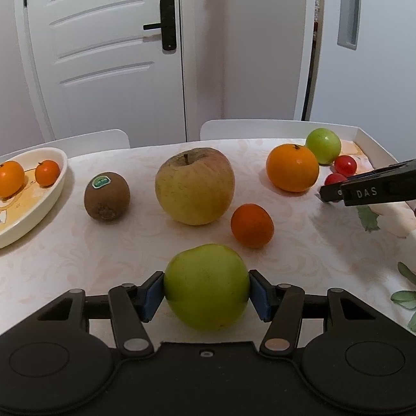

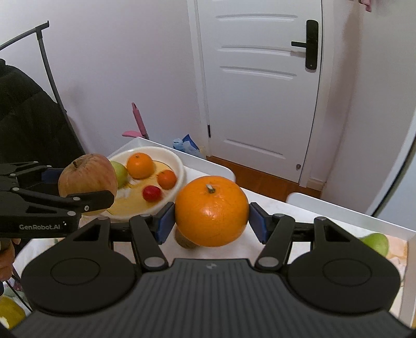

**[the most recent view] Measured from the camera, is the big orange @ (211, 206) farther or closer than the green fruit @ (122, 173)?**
closer

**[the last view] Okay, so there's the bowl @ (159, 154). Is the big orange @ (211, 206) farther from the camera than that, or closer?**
closer

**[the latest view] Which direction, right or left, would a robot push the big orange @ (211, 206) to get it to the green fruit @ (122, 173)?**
left

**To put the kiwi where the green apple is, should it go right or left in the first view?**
right

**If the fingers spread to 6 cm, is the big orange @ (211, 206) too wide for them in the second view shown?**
no

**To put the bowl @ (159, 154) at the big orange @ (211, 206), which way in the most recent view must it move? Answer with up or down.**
down

